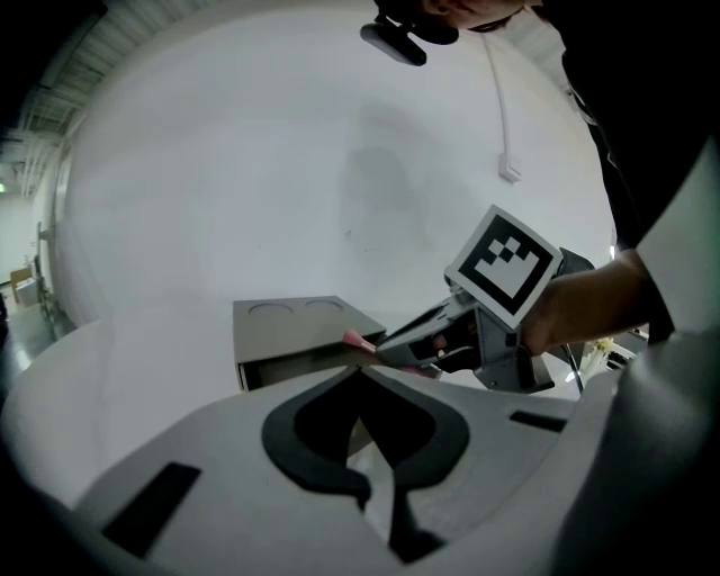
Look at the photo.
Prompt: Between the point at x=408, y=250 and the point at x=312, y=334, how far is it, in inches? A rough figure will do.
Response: Around 14 in

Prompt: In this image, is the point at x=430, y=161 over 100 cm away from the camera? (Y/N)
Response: N

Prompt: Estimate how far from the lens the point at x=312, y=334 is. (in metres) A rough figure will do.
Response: Around 0.25 m

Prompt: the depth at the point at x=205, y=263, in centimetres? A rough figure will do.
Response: Around 43 cm

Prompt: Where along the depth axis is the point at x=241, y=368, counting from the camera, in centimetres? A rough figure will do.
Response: Around 16 cm

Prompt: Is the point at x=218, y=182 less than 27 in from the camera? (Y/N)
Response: Y

